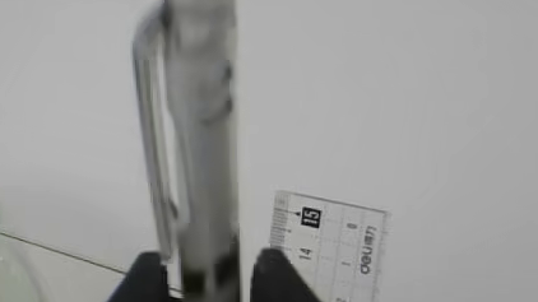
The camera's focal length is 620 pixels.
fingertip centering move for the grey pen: Left by 0.002 m / up by 0.051 m
